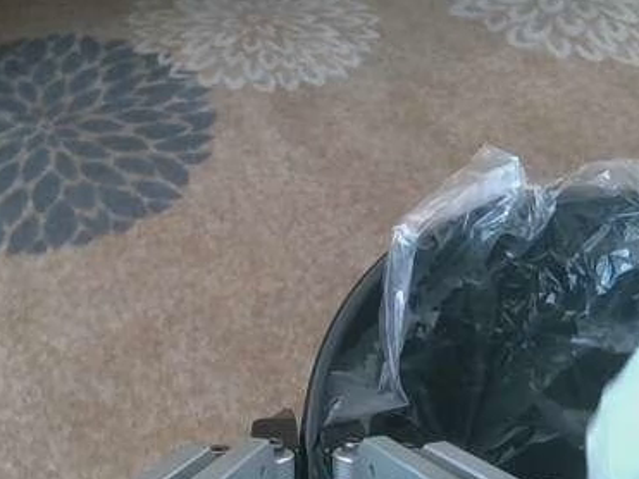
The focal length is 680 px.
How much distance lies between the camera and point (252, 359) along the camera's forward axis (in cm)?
56.7

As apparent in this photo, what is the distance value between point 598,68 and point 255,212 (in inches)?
20.83

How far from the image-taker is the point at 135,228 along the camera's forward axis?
0.653 m

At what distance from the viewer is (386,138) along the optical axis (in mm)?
784

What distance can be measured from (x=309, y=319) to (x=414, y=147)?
27.3 centimetres

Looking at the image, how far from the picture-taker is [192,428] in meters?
0.518

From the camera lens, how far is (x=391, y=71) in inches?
34.51

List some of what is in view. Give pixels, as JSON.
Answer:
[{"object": "plastic liner", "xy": [448, 240]}]

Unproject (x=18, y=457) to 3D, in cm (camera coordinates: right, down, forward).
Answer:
(-22.6, 16.3, 48.6)

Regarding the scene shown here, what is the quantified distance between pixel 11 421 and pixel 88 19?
0.585 meters

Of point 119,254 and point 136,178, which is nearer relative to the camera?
point 119,254

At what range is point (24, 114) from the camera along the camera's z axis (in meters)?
0.754

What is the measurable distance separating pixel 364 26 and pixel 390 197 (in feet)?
1.092

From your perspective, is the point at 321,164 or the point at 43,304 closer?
the point at 43,304

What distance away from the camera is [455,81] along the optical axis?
34.43 inches

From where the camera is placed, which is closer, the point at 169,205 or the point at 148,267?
the point at 148,267

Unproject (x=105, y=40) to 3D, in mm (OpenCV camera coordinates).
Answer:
(-274, -255, 867)

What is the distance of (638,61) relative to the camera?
94.9 centimetres
